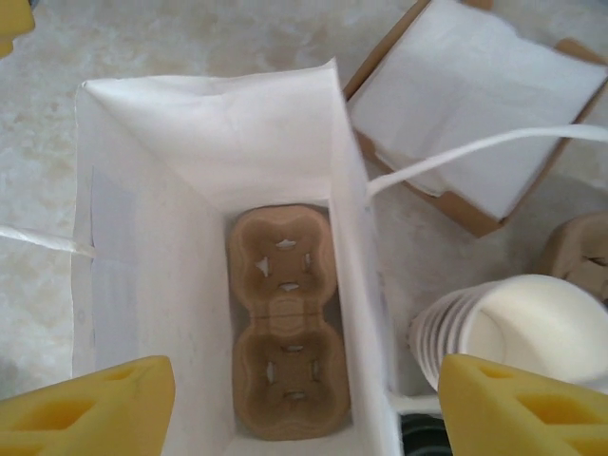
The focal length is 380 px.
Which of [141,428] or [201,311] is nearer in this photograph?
[141,428]

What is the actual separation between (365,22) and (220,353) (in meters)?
0.424

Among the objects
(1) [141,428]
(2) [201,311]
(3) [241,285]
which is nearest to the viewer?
(1) [141,428]

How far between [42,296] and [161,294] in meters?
0.293

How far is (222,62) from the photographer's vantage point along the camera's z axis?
0.468 metres

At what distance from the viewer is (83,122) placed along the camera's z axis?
0.528ft

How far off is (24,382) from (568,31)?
74.3 cm

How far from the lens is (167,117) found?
0.190 meters

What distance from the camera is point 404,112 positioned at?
0.392m

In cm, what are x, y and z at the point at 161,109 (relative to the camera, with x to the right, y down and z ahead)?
(-7.0, -6.0, 18.3)

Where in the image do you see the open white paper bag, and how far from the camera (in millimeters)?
(204, 142), 222 millimeters

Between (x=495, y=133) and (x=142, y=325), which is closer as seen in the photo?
(x=142, y=325)

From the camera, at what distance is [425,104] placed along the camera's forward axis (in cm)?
39.1

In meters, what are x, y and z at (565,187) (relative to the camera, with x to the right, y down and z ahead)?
(0.288, -0.049, 0.407)

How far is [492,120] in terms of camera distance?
378 millimetres

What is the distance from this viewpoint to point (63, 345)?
1.334ft

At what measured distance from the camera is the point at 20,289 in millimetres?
423

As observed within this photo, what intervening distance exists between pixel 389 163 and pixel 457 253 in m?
0.121

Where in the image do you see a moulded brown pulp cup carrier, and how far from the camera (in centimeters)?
(288,323), 35.1 centimeters
